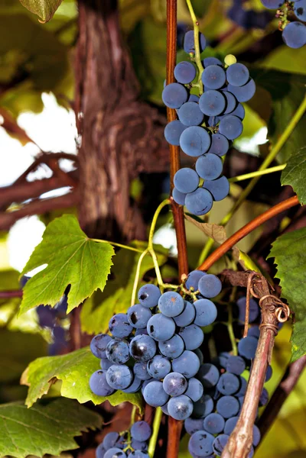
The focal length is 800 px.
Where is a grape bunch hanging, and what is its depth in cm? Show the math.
Position in the image: (205, 124)
Edges: (197, 214), (202, 33)
Size in pixels = √((202 − 197)² + (214 − 33)²) = 181 px
Actual size ≈ 9.8 cm
Distance = focal length × actual size ÷ size in pixels = 800 × 9.8 ÷ 181 = 43.3 cm
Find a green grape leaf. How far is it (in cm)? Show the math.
Position in the image: (69, 378)
Edges: (25, 371), (140, 394)
Size in pixels = √((140 − 25)² + (394 − 371)²) = 117 px
Actual size ≈ 7.1 cm
Distance = focal length × actual size ÷ size in pixels = 800 × 7.1 ÷ 117 = 48.5 cm
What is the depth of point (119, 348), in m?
0.427
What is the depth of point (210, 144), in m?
0.434
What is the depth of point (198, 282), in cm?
43.0
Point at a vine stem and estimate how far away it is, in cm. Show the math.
Position in the image: (247, 231)
Edges: (197, 268), (295, 195)
Size in pixels = √((295 − 197)² + (268 − 195)²) = 122 px
Actual size ≈ 7.0 cm
Distance = focal length × actual size ÷ size in pixels = 800 × 7.0 ÷ 122 = 45.9 cm
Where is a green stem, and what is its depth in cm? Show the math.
Position in the image: (256, 173)
Edges: (229, 181), (286, 165)
Size in pixels = √((286 − 229)² + (181 − 165)²) = 59 px
Actual size ≈ 3.6 cm
Distance = focal length × actual size ÷ size in pixels = 800 × 3.6 ÷ 59 = 48.8 cm
